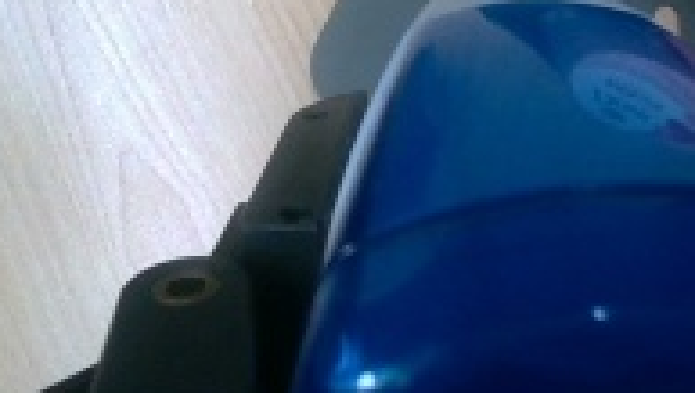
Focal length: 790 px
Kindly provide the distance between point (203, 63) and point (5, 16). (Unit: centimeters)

approximately 6.2 centimeters

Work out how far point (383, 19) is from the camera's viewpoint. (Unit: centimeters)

approximately 23.3 centimeters

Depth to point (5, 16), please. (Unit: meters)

approximately 0.244 meters

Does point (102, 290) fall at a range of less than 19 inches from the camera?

yes

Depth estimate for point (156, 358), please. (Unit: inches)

approximately 2.8 inches

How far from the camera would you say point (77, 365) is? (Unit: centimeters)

approximately 25.1 centimeters

